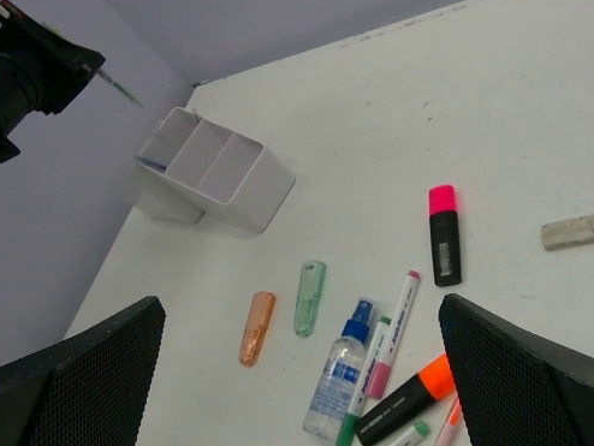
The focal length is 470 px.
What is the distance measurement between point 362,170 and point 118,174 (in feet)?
1.796

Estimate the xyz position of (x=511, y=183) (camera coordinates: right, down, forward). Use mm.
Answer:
(202, -37, 442)

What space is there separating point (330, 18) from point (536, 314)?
1.943 ft

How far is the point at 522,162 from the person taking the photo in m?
0.446

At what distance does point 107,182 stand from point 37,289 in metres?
0.230

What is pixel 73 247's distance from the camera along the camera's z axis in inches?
33.26

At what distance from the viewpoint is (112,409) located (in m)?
0.110

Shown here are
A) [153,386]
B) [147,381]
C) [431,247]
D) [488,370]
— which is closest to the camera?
[488,370]

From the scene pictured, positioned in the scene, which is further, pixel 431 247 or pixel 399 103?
pixel 399 103

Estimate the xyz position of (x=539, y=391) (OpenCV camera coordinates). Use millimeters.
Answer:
(45, 31, 85)

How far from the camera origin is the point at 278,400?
0.463m

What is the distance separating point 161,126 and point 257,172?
0.163 m

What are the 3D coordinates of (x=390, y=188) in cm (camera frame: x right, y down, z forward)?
(10.4, -3.9, 52.9)

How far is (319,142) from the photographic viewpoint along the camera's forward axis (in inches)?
25.66

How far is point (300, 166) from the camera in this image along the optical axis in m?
0.647

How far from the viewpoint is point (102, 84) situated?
90.1 cm

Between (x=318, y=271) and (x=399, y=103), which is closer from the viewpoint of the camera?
(x=318, y=271)

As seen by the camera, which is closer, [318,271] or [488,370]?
[488,370]

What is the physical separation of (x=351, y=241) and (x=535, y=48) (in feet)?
0.953

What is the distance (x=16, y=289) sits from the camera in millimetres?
770

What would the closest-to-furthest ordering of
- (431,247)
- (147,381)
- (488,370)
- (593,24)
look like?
(488,370), (147,381), (431,247), (593,24)

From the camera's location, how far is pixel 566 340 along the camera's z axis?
342 millimetres

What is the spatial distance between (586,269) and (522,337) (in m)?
0.313
